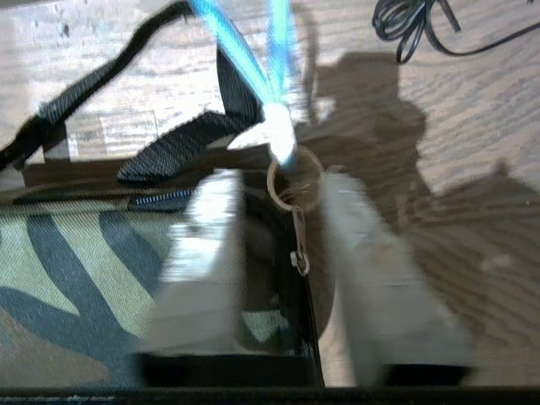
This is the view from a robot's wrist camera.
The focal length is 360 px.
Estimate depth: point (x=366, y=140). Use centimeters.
31.4 cm

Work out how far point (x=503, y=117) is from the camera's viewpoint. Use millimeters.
304 mm

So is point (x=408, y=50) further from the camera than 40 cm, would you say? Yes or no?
no

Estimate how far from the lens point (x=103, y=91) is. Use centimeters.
30.9 cm

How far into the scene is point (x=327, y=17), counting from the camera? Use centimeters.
28.7 cm

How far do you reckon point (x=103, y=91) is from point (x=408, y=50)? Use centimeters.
25.7 cm

